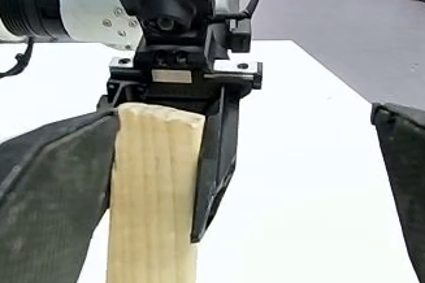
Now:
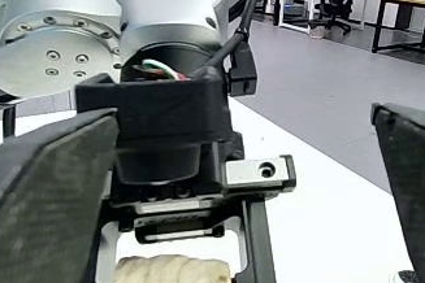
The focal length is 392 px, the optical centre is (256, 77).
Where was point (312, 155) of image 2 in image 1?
hidden
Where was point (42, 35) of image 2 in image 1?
moved
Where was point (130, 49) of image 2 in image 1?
moved
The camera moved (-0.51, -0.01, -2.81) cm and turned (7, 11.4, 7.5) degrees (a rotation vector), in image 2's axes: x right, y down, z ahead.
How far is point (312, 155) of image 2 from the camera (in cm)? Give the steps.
In image 1: hidden, so can't triangulate
Depth ≈ 63.7 cm
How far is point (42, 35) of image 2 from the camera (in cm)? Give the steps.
In image 1: it moved, so can't triangulate
Depth ≈ 20.6 cm
